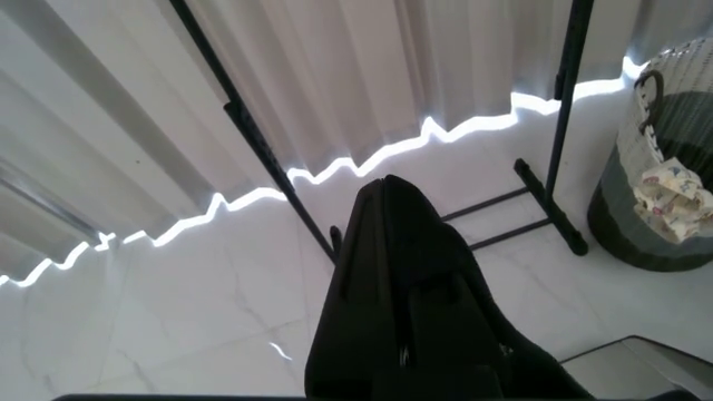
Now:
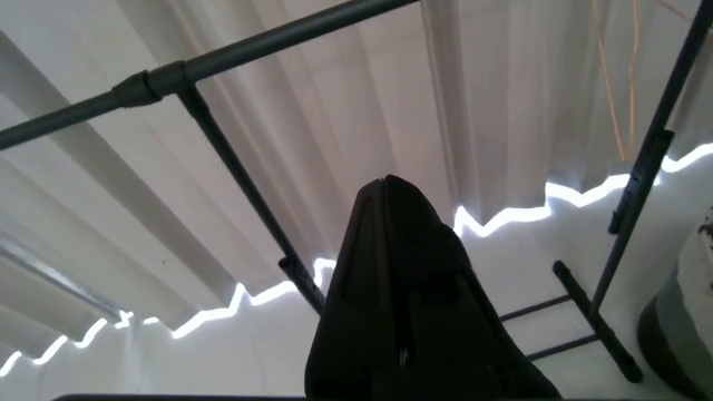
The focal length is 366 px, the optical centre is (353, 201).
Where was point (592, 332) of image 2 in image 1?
[545, 217]
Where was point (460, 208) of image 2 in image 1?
[428, 119]
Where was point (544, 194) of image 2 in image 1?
[510, 102]
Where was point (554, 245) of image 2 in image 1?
[517, 147]
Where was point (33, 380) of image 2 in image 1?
[19, 301]
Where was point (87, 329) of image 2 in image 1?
[69, 251]
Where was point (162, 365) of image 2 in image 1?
[142, 277]
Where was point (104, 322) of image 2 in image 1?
[85, 245]
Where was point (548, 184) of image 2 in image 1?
[515, 93]
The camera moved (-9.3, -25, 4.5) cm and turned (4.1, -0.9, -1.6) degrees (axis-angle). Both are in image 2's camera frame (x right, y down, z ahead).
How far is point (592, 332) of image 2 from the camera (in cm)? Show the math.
Same point in image 1: (545, 217)
Lens distortion: small
Corrected for the turn = (545, 217) rotated by (-4.1, 0.9, 1.6) degrees = (553, 249)
Shift in y = 249 - 332 = -83 px
Pixels from centre = 249 - 201 = 48 px
Depth = (focal length * move down - pixels from centre * move ahead) / shift = (366 * (-25) - 48 * 4.5) / (-83) = (-9150 - 216) / (-83) = -9366 / (-83) = 112.8 cm
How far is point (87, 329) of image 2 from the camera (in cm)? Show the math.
Same point in image 1: (69, 251)
Lens distortion: small
Corrected for the turn = (69, 251) rotated by (-4.1, 0.9, 1.6) degrees = (73, 269)
Shift in y = 269 - 329 = -60 px
Pixels from centre = 269 - 201 = 68 px
Depth = (focal length * move down - pixels from centre * move ahead) / shift = (366 * (-25) - 68 * 4.5) / (-60) = (-9150 - 306) / (-60) = -9456 / (-60) = 157.6 cm
